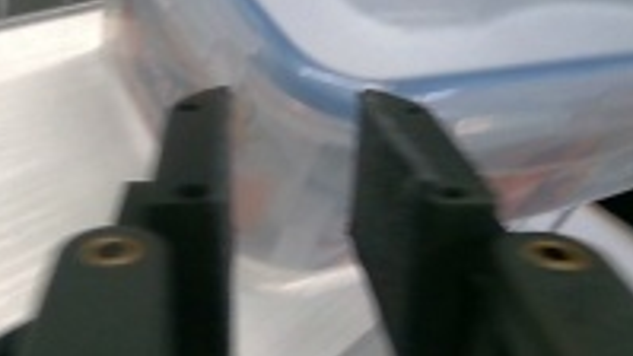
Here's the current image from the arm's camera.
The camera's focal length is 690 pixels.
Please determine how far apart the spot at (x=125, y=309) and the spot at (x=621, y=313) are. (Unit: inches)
Approximately 1.9 inches.
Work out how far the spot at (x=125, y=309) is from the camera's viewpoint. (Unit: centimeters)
Depth: 6.6 centimeters.
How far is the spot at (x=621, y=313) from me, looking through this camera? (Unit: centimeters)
Approximately 7.0 centimeters.
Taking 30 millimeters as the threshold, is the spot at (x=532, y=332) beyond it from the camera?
yes
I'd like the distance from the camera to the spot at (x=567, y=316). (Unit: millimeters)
68 millimeters, roughly.
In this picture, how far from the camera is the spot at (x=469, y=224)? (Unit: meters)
It's roughly 0.085 meters from the lens.
